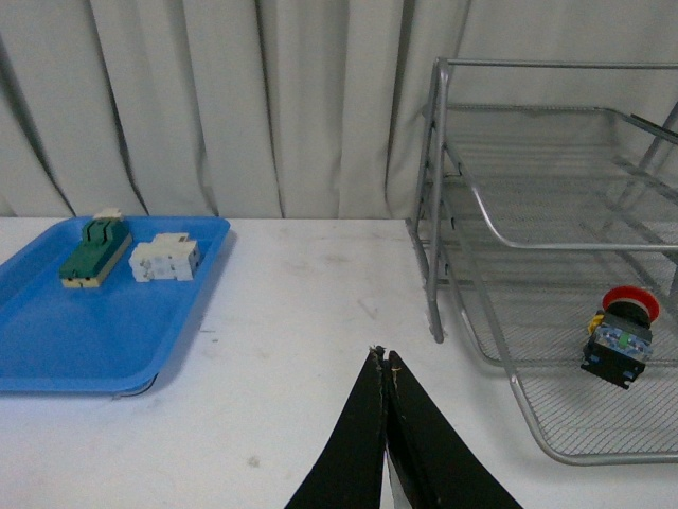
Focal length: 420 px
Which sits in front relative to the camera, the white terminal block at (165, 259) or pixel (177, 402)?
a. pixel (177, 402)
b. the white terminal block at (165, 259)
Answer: a
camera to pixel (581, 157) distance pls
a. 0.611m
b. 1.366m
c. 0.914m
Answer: a
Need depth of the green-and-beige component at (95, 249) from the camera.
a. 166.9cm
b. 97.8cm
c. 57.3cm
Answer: c
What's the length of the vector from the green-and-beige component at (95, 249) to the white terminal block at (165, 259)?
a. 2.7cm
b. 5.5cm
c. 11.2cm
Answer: c
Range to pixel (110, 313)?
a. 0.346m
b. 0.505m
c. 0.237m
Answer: b
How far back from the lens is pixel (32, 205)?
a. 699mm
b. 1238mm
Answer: a
